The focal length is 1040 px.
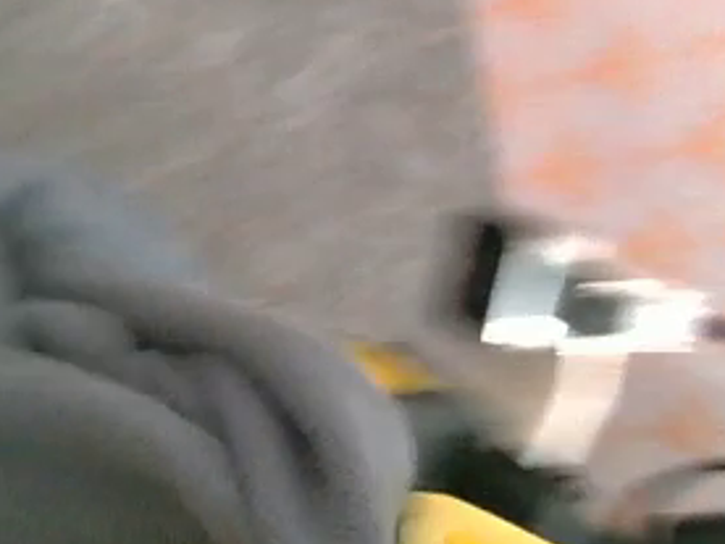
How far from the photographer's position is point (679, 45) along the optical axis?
2.481 ft

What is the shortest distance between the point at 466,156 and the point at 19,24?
0.383 metres

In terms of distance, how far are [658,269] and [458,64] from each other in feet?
0.717

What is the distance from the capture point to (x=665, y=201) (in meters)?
0.780

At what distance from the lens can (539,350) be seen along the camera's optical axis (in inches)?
12.58

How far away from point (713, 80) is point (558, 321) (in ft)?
1.629

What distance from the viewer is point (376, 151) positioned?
66.7 cm

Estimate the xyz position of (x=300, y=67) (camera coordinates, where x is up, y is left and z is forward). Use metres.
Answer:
(0.123, 0.037, 0.611)

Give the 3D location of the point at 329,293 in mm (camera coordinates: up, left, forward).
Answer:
(-11, 19, 613)

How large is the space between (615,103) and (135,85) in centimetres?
42.2

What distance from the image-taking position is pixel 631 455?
828mm

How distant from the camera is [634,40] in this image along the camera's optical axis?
30.47 inches

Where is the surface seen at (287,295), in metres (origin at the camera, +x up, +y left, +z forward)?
(-0.012, 0.042, 0.582)

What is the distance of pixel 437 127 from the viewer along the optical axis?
731 mm

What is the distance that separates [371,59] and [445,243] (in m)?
0.139

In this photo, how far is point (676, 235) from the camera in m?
0.779

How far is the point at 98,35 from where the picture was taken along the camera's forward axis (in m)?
0.488

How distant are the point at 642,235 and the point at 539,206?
8.8 centimetres
